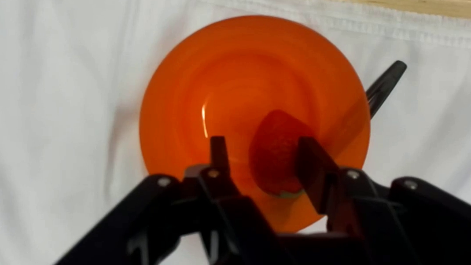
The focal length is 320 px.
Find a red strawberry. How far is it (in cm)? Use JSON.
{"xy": [275, 151], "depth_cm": 17.9}
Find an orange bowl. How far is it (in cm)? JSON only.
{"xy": [242, 76], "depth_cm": 18.2}
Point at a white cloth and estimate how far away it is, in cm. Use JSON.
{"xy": [48, 97], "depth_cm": 22.0}
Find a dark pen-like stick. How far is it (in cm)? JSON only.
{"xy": [384, 82], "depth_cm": 20.2}
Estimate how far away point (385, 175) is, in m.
0.212
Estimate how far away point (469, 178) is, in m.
0.208
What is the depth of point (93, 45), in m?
0.212
